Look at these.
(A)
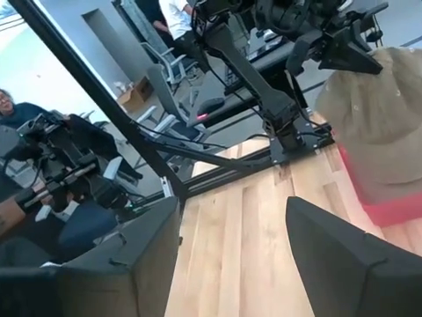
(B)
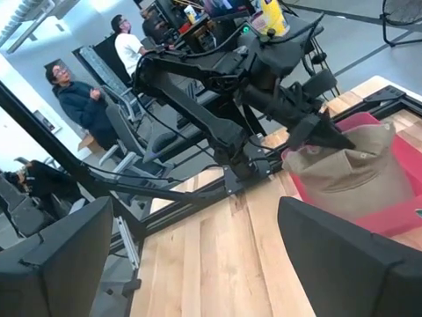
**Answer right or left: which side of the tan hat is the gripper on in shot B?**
left

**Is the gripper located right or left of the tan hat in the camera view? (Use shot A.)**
left

